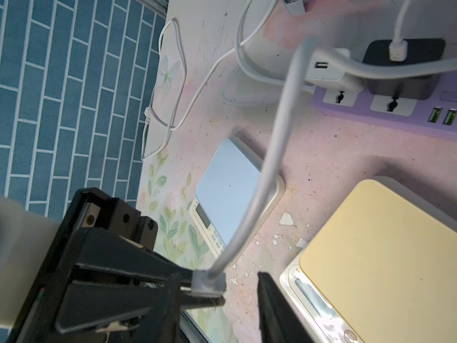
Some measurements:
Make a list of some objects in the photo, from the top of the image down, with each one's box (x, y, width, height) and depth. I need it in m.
- black power adapter: [363, 38, 83, 62], 0.161 m
- white USB charger: [305, 48, 60, 45], 0.201 m

